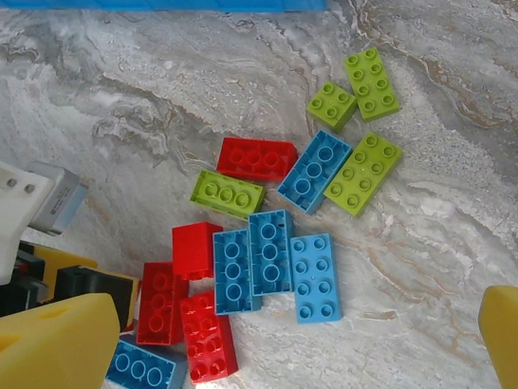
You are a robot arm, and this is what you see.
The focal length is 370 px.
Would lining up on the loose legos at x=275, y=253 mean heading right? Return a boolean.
false
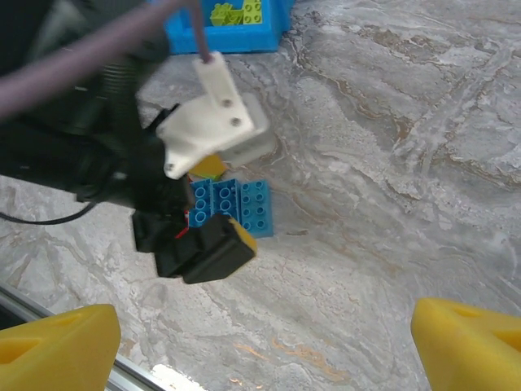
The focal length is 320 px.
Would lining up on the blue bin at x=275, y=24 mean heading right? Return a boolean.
true
